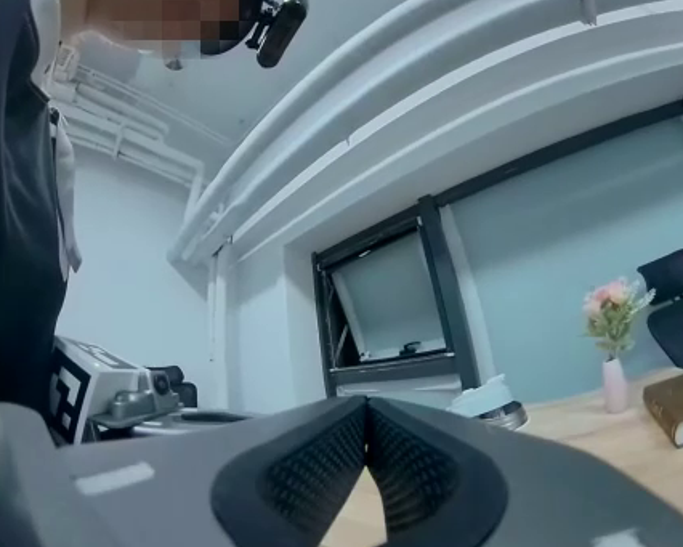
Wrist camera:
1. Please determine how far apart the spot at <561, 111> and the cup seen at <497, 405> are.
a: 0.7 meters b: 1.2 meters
b: 1.2 meters
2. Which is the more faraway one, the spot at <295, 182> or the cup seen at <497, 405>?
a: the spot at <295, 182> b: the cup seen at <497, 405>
a: the spot at <295, 182>
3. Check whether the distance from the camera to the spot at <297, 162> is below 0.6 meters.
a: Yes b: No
b: No
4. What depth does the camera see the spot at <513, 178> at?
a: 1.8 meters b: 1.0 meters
b: 1.0 meters
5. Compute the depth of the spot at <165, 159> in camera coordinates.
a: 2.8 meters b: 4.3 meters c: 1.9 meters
c: 1.9 meters
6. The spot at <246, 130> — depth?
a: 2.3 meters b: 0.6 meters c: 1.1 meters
a: 2.3 meters
